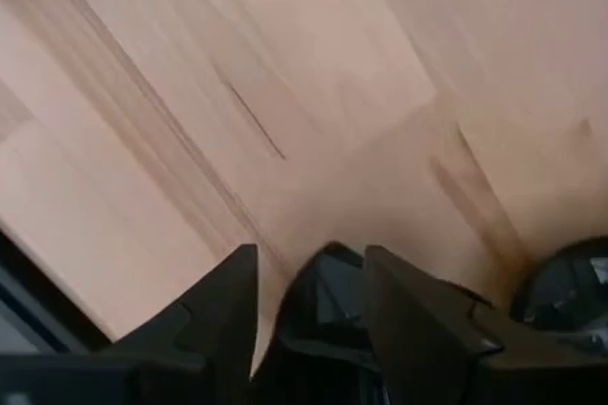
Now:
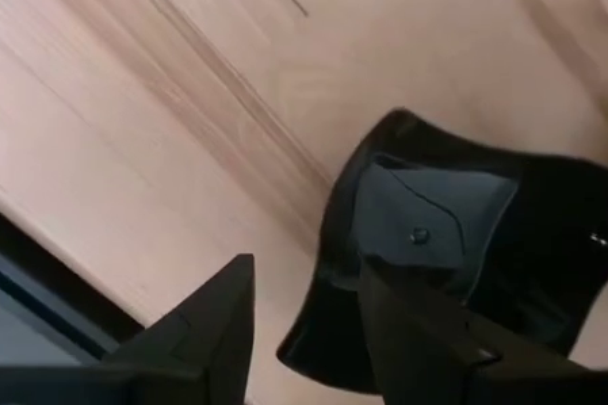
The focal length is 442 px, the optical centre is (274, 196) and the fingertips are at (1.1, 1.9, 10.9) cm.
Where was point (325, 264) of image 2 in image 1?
[283, 327]
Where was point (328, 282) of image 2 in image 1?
[282, 343]
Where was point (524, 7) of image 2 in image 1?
[431, 167]
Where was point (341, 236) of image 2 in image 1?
[298, 305]
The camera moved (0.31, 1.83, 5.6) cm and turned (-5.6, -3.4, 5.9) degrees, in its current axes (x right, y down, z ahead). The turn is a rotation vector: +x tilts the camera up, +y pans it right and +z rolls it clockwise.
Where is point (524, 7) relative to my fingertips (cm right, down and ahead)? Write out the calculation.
In image 1: (431, 167)
Lens distortion: small
With the camera's turn undone = (431, 167) rotated by (5.6, 3.4, -5.9) degrees = (457, 104)
Parallax in y = 104 - 7 = 97 px
Pixels from centre = 104 - 196 = -92 px
Depth = (focal length * move down - pixels from centre * move ahead) / parallax = (442 * 1.83 - (-92) * 5.6) / 97 = (808.86 - (-515.2)) / 97 = 1324.06 / 97 = 13.7 cm
Right of the camera = (x - centre x) * depth / focal length = (524 - 274) * 13.7 / 442 = 7.7 cm
Down from the camera = (y - centre y) * depth / focal length = (7 - 196) * 13.7 / 442 = -5.9 cm
Offset = (right, down, depth) - fingertips = (7.7, -5.9, 13.7) - (1.1, 1.9, 10.9) = (6.6, -7.8, 2.8) cm
Between the fingers? no
